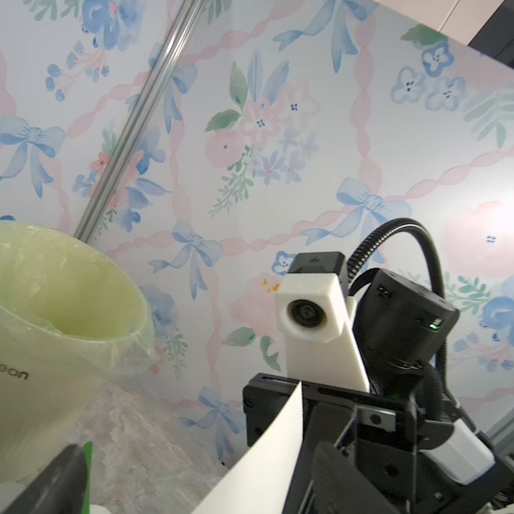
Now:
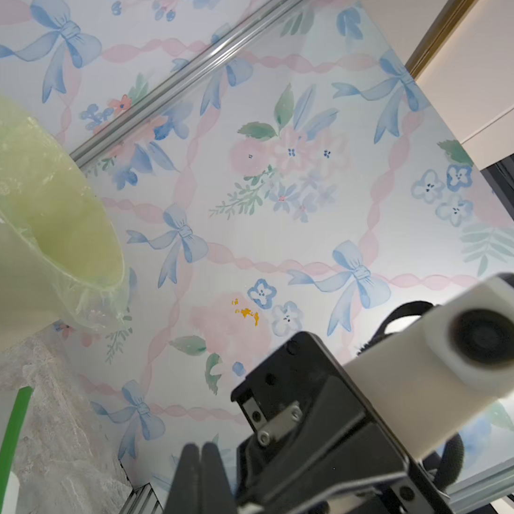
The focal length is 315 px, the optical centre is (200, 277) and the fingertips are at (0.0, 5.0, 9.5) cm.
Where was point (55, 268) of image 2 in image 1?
[82, 342]
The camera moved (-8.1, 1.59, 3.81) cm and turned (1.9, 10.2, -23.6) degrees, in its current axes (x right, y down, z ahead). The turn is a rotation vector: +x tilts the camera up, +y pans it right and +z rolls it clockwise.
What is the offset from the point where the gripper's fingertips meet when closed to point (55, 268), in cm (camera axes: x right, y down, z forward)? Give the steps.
Match in image 1: (82, 342)
Lens distortion: small
Corrected for the turn = (82, 342) rotated by (-1.9, -10.2, 23.6) degrees = (-7, 289)
Shift in x = -7 - 55 = -62 px
Pixels from centre = -7 - 200 = -207 px
Depth = (focal length * move right - pixels from centre * move ahead) / shift = (315 * (-8.1) - (-207) * 3.81) / (-62) = (-2551.5 - (-788.67)) / (-62) = -1762.83 / (-62) = 28.4 cm
Right of the camera = (x - centre x) * depth / focal length = (55 - 200) * 28.4 / 315 = -13.1 cm
Down from the camera = (y - centre y) * depth / focal length = (268 - 277) * 28.4 / 315 = -0.8 cm
Offset = (right, down, depth) - fingertips = (-13.1, -0.8, 28.4) - (0.0, 5.0, 9.5) = (-13.1, -5.8, 18.9) cm
Between the fingers? no
